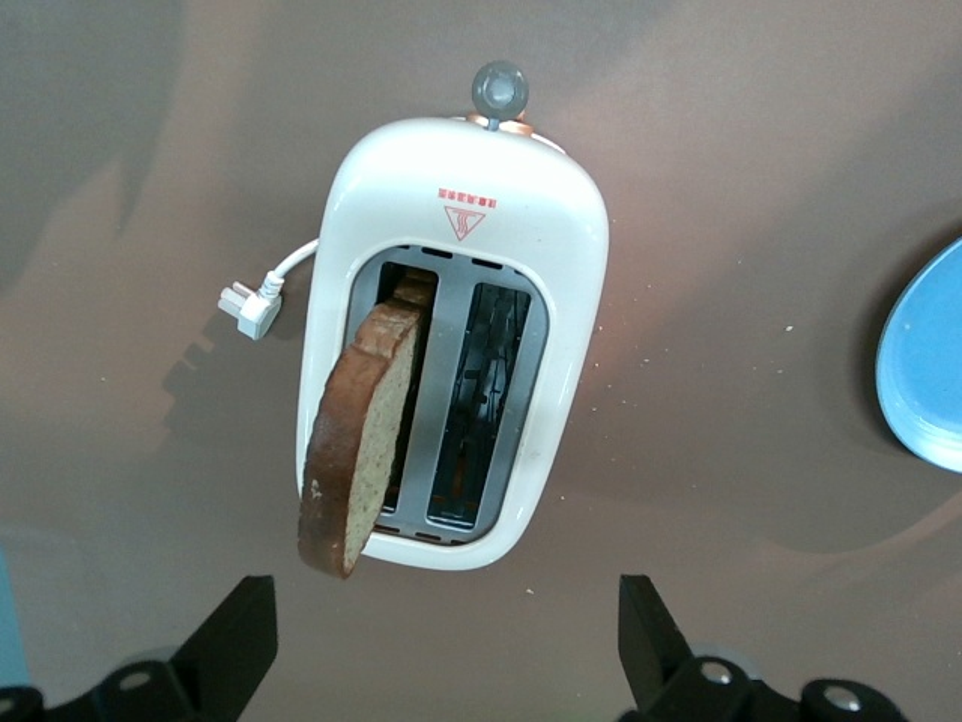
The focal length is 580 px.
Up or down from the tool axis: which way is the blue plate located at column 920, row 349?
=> Up.
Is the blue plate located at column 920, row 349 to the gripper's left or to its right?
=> Right.
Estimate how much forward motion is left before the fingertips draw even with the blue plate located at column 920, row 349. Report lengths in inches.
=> 10.1 in.
